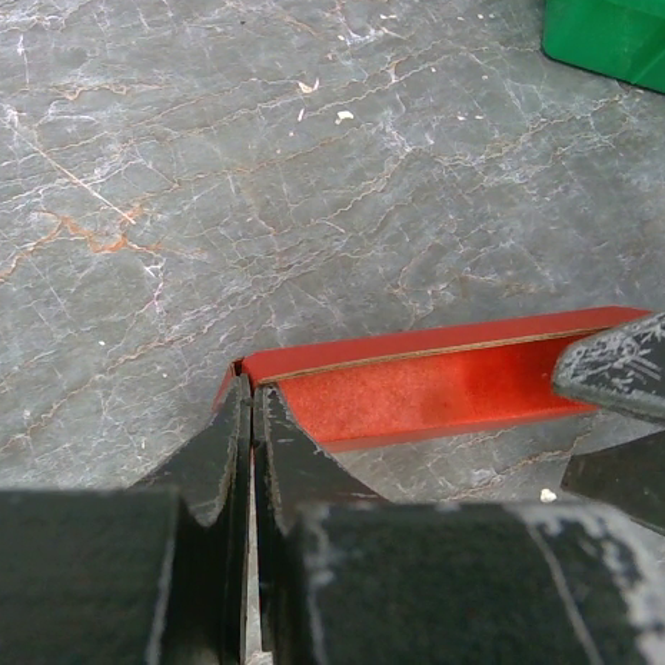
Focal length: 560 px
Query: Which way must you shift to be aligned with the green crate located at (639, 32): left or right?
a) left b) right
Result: b
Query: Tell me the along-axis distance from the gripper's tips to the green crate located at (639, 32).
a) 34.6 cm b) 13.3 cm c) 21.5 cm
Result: c
